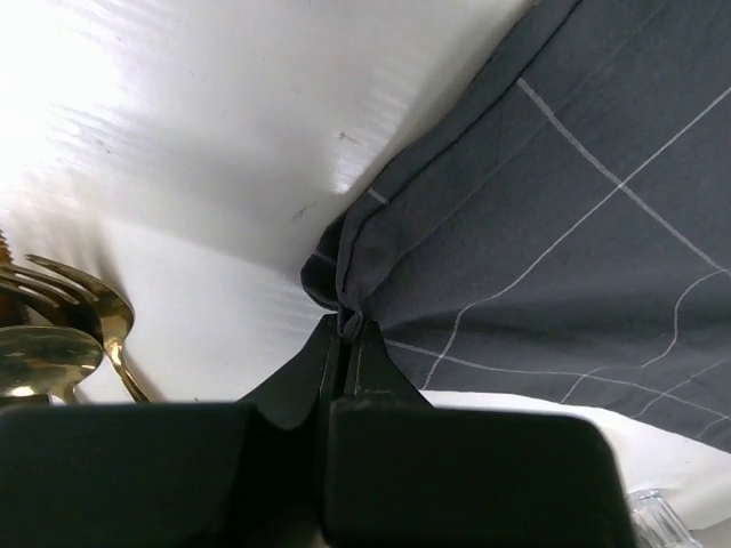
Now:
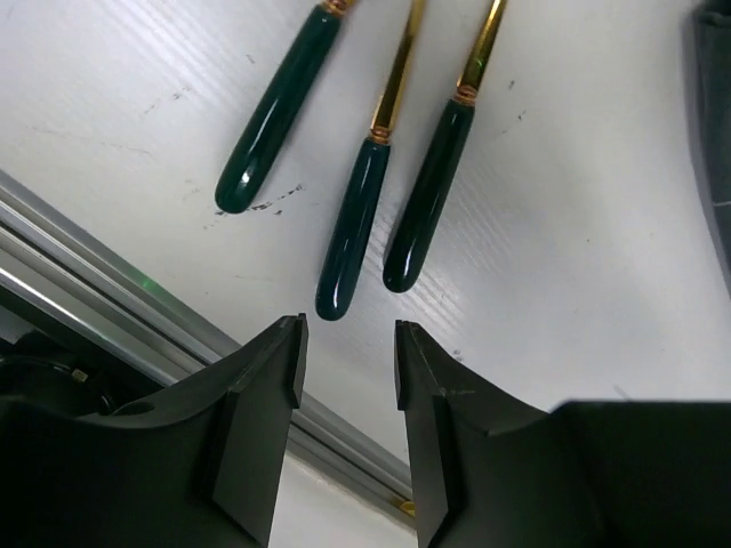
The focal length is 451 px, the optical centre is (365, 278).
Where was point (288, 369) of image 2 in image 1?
on the gripper
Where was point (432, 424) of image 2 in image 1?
on the gripper
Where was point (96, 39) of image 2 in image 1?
out of view
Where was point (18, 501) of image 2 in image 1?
on the gripper
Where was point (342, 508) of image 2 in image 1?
out of view
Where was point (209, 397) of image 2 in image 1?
on the gripper
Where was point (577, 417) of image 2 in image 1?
on the gripper
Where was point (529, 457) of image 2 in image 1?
on the gripper
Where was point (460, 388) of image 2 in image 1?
on the gripper
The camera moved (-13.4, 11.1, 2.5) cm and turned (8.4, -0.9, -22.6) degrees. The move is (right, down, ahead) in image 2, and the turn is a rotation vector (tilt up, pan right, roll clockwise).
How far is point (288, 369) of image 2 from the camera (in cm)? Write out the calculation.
Same point in image 1: it moves with the camera, so can't triangulate
Depth: about 13.3 cm
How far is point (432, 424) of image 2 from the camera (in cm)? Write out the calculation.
Same point in image 1: it moves with the camera, so can't triangulate
Depth: about 7.8 cm
